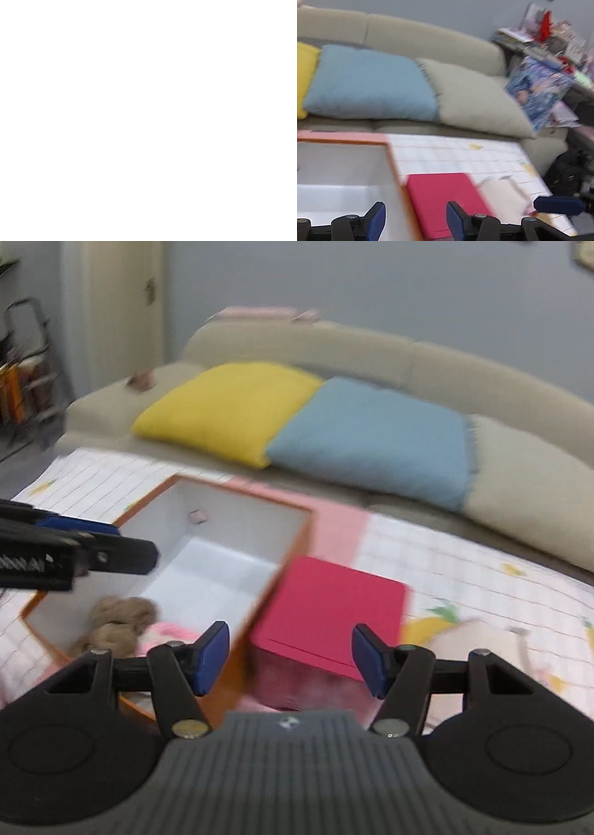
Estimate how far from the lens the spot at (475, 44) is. It's roughly 1470 mm from the lens.
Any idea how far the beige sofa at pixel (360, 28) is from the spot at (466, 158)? About 937 mm, straight-line.
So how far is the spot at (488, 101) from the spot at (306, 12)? About 1050 mm, straight-line.
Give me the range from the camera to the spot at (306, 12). Roughly 975 mm from the viewpoint.
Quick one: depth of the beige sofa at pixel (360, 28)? 1121 mm.
